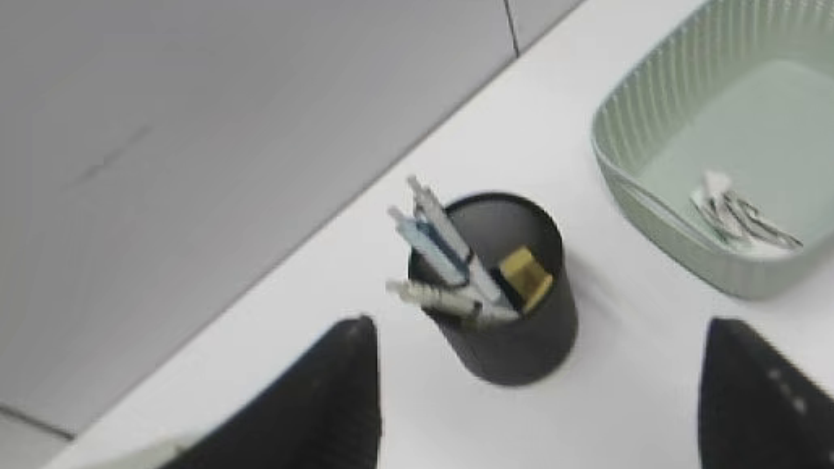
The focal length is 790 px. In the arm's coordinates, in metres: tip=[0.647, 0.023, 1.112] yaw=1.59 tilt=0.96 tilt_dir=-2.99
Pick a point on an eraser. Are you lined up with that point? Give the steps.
Eraser: at (523, 272)
Spot straight below the gripper: below the picture
Gap right in the picture ≈ -0.048 m
Gap up in the picture ≈ 0.143 m
Picture right, in the arm's axes = (cos(yaw), sin(yaw)) = (cos(1.59), sin(1.59)) = (-0.019, 1.000)
Picture up, in the arm's axes = (-sin(yaw), cos(yaw)) = (-1.000, -0.019)
Move = gap right * picture right + gap up * picture up = -0.048 * (-0.019, 1.000) + 0.143 * (-1.000, -0.019) = (-0.142, -0.051) m
Target = tip + move = (0.647, 0.023) + (-0.142, -0.051) = (0.505, -0.028) m
Distance to move = sqrt((-0.142)^2 + (-0.051)^2) = 0.151 m
Lined up (within 0.02 m)? 0.151 >= 0.02, so no
